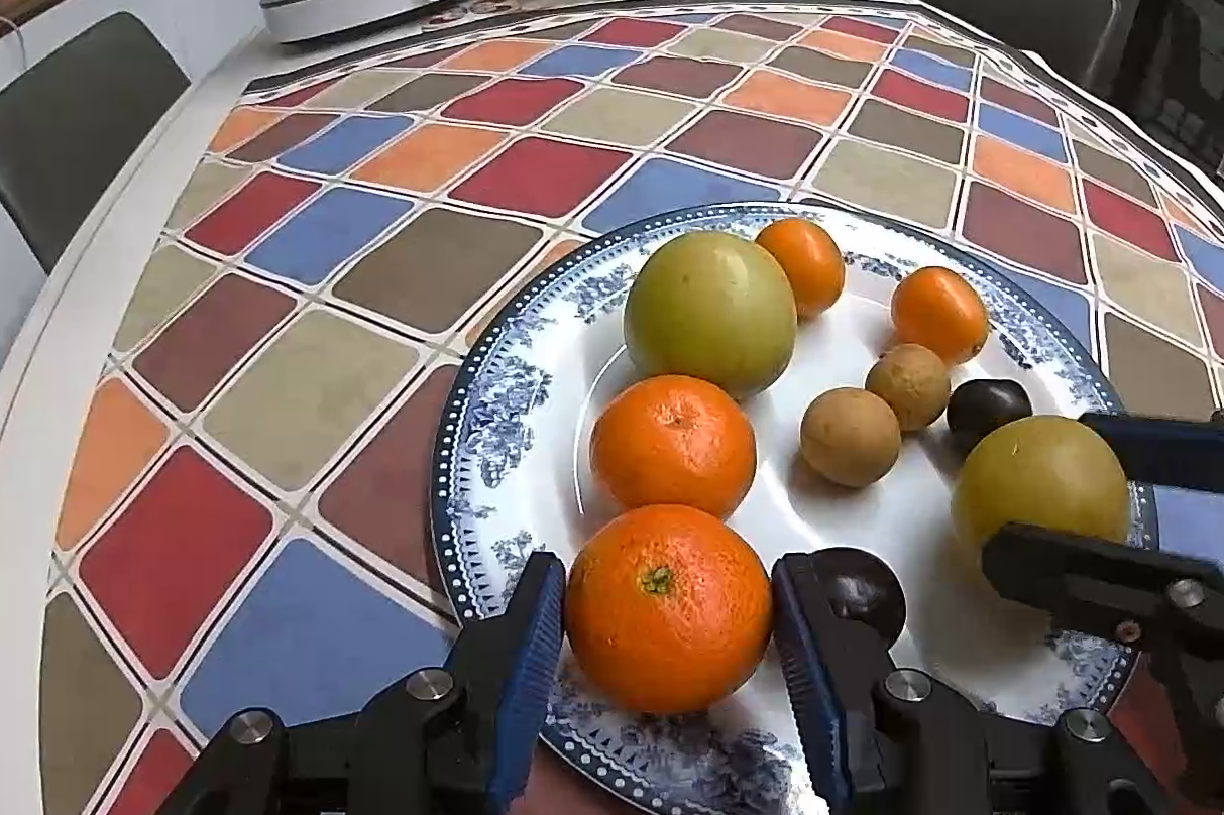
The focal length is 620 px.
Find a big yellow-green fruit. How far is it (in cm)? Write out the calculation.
Pixel: (711, 312)
Opposite edges: (631, 291), (796, 330)
Apparent size = √((796 − 631)² + (330 − 291)²) = 170 px
True size ≈ 4.7 cm
Depth = focal length × true size ÷ apparent size = 620 × 4.7 ÷ 170 = 17.1 cm
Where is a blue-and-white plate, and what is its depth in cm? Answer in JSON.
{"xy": [510, 489], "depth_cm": 15.9}
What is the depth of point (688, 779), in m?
0.113
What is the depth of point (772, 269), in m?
0.170
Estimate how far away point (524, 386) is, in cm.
18.0
